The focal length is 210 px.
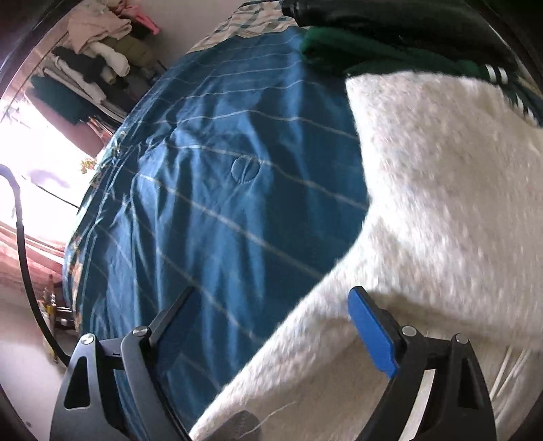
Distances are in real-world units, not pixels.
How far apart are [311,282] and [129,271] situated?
0.24 metres

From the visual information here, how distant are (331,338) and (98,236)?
42.4 cm

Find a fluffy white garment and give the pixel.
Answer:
(441, 210)

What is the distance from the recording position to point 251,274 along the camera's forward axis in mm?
171

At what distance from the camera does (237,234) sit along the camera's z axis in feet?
0.62

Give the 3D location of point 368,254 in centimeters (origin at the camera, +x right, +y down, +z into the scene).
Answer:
(5.9, 1.6, 12.0)

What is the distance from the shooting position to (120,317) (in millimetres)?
231

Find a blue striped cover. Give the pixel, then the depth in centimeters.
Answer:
(221, 189), 21.2 centimeters

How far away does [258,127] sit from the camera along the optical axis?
0.22 meters

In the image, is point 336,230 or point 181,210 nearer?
point 336,230

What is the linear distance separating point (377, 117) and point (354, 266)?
0.12 m

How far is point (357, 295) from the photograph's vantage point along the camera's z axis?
0.322 ft

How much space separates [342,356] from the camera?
0.11m

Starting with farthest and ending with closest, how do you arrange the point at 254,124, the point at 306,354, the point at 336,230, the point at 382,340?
the point at 254,124 > the point at 336,230 > the point at 306,354 > the point at 382,340

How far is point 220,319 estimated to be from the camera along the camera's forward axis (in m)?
0.17

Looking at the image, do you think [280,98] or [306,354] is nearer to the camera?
[306,354]

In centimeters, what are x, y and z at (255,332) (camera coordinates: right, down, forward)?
(-1.4, 8.4, 15.5)

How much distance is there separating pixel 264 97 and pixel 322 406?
326 mm

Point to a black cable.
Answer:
[24, 257]

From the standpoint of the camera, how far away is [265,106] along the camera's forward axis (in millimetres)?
234
